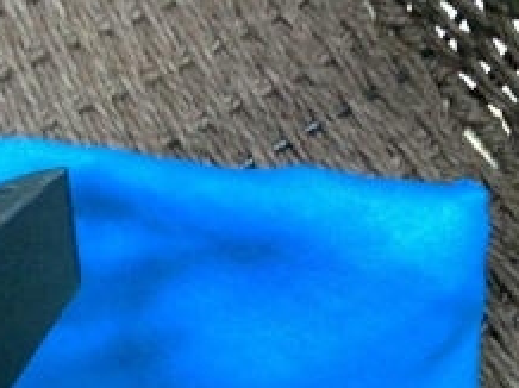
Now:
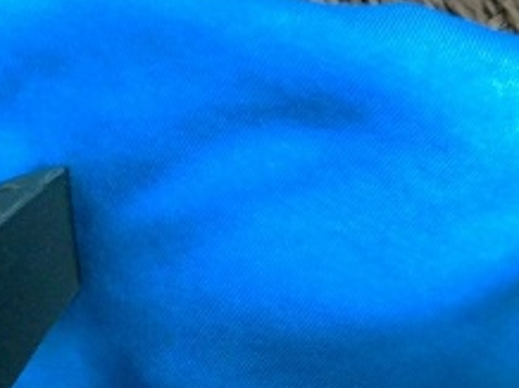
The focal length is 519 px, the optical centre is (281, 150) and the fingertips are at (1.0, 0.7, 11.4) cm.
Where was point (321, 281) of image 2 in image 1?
[258, 377]
